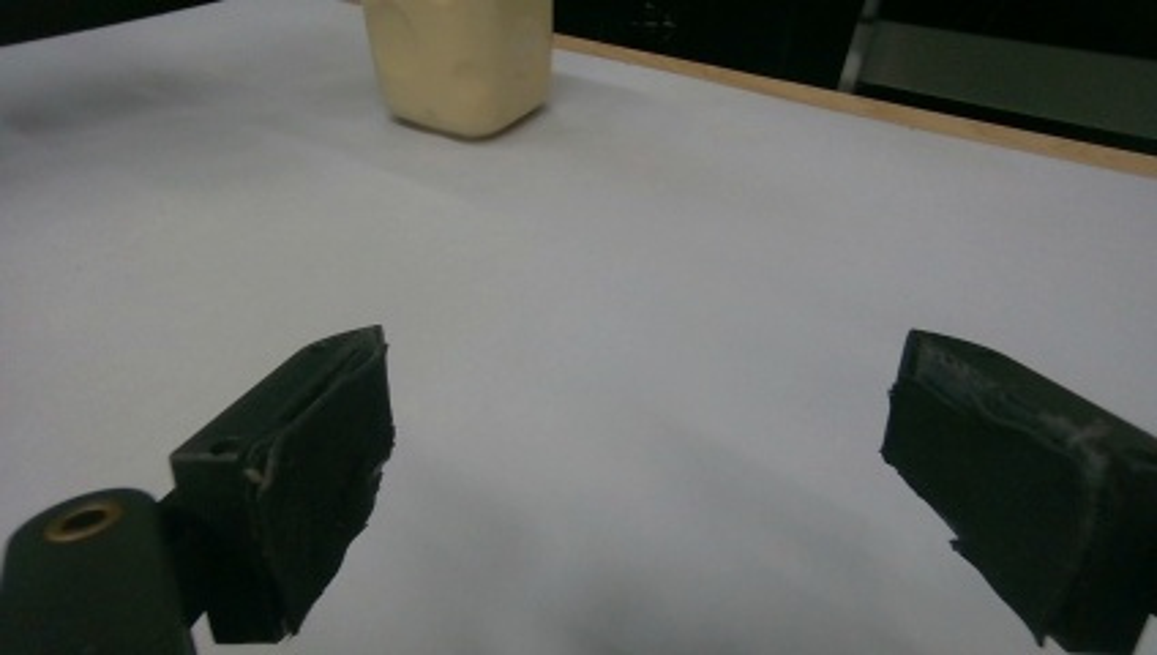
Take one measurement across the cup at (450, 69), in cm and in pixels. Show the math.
Actual size ≈ 9.6 cm
Edges: (377, 69), (549, 69)
Size in the image = 549 - 377 = 172 px
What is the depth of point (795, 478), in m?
0.172
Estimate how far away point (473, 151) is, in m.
0.325
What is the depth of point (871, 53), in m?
1.463
